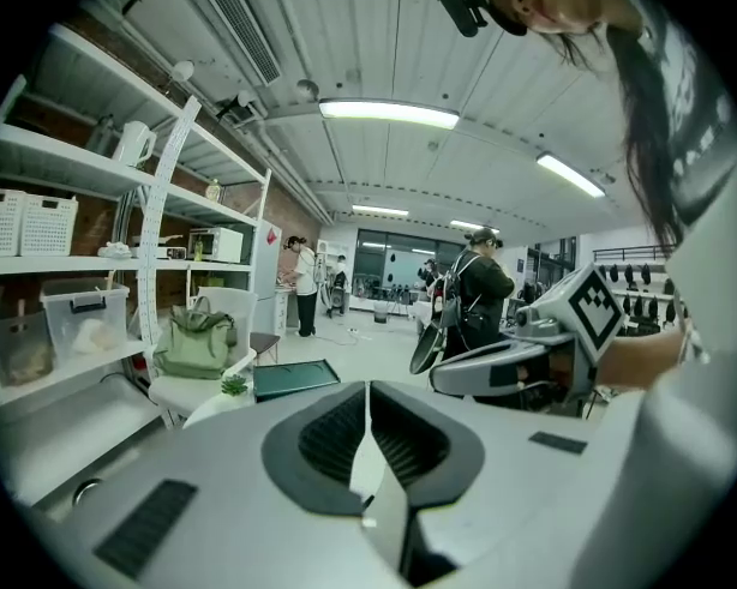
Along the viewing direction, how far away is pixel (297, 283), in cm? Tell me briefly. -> From the lens, pixel (297, 283) is about 258.7 centimetres away.
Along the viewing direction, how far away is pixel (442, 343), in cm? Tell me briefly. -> From the lens, pixel (442, 343) is about 119.6 centimetres away.
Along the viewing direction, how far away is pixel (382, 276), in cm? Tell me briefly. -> From the lens, pixel (382, 276) is about 461.8 centimetres away.
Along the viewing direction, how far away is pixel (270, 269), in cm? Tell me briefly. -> From the lens, pixel (270, 269) is about 187.3 centimetres away.
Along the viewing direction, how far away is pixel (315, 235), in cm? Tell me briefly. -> From the lens, pixel (315, 235) is about 466.5 centimetres away.
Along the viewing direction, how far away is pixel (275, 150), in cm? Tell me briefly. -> From the lens, pixel (275, 150) is about 173.3 centimetres away.
